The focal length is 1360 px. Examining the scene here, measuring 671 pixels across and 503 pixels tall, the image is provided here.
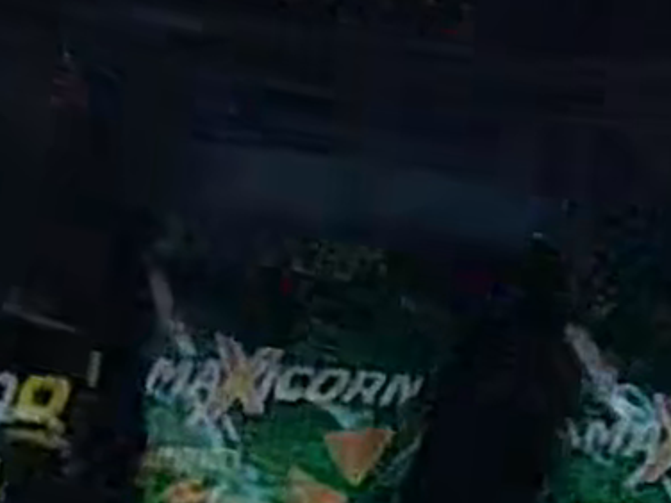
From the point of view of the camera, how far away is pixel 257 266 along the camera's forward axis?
0.597m

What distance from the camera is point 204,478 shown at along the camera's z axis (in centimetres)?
54.8

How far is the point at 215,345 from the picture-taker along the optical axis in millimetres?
556

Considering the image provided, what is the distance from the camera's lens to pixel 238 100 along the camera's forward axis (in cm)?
58.5

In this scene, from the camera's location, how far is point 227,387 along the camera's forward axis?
55.2 centimetres

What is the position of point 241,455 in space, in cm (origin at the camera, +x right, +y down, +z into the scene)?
(-3.7, 8.2, 54.5)

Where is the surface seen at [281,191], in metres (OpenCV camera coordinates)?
(-0.023, -0.026, 0.587)

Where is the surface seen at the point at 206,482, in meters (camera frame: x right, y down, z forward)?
(-0.051, 0.093, 0.547)

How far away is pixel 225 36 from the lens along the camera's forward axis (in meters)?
0.577

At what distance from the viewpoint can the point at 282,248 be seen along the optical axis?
594 millimetres

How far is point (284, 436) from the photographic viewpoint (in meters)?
0.542

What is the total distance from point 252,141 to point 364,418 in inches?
5.21

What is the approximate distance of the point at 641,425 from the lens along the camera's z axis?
0.526 meters
